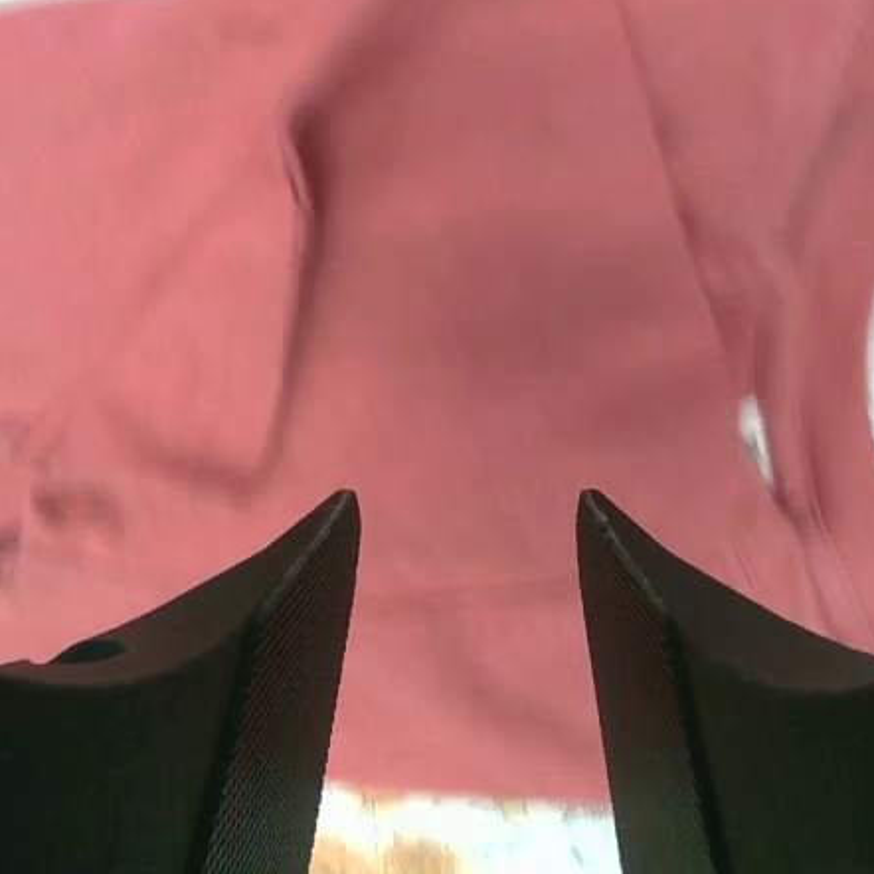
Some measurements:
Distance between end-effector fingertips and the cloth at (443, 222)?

3.4 inches

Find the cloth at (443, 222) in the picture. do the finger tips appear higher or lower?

lower

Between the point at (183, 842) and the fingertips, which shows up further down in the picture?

the point at (183, 842)

